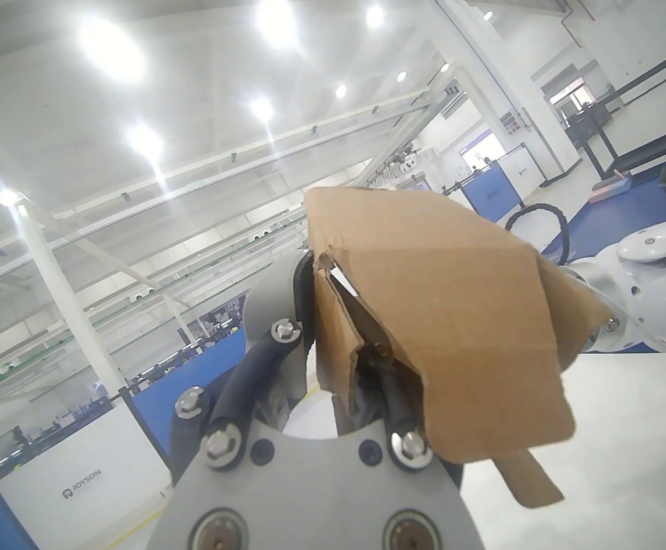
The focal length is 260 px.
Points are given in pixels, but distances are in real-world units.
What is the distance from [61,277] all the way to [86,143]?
6.597ft

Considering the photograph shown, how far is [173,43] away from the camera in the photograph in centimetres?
315.4

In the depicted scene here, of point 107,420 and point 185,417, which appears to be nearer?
point 185,417

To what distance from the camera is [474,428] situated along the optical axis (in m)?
0.064

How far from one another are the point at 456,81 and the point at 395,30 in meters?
1.624

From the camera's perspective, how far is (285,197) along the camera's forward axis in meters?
6.466

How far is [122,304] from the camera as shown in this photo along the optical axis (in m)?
4.648

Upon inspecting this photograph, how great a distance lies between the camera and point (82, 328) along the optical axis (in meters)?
2.562

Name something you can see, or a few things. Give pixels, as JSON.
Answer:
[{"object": "carton", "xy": [447, 324]}]

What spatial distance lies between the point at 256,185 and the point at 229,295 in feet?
9.015

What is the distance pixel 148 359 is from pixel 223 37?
18.690 feet

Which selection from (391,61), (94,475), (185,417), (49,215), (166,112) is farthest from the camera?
(391,61)

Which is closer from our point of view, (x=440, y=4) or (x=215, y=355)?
(x=215, y=355)

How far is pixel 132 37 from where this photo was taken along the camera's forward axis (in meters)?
2.834

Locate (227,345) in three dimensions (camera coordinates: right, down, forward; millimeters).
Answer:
(-1234, 830, 2910)

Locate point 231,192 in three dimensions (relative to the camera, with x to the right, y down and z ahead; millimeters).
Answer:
(-2233, -1826, 5498)

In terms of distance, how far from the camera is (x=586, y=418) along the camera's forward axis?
0.402 metres

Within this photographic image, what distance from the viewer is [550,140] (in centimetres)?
462.7
